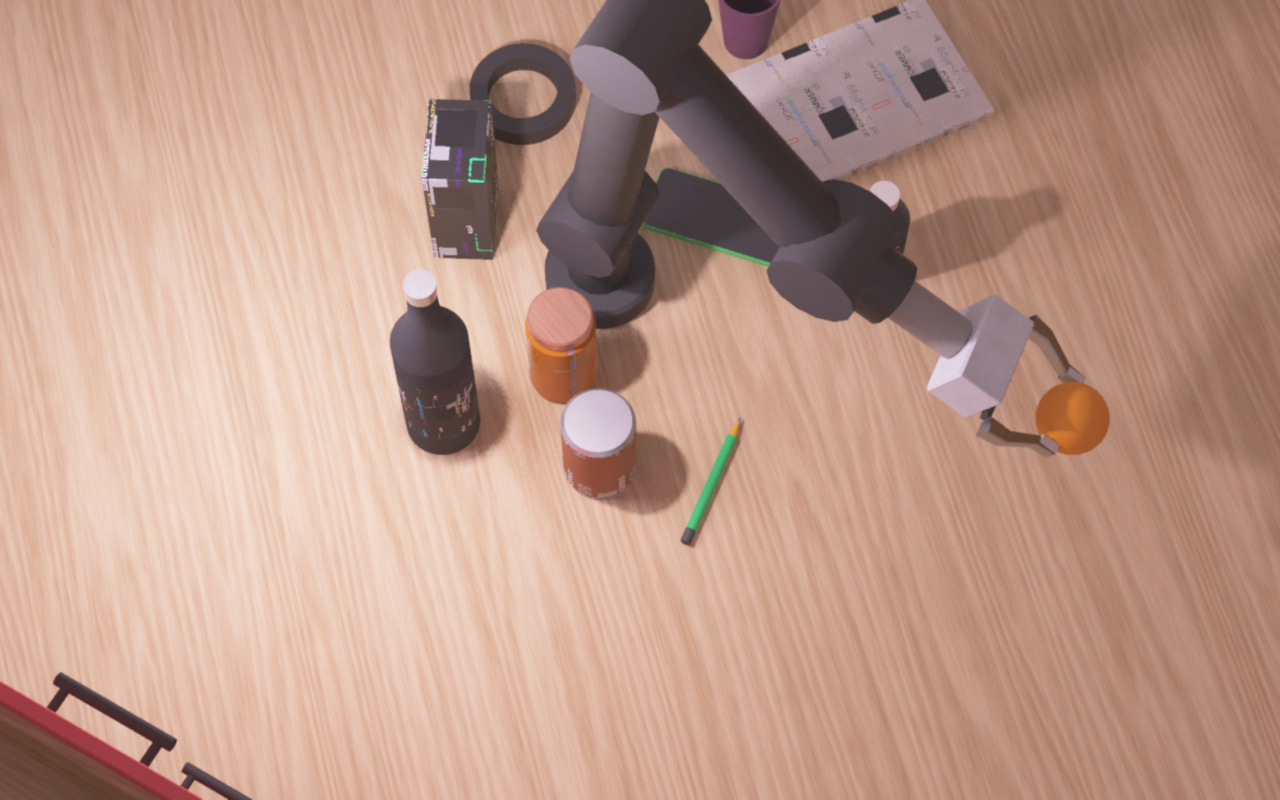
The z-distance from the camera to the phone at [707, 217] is 2.6 meters.
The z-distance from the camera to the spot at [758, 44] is 2.6 meters.
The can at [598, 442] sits 2.3 meters from the camera.
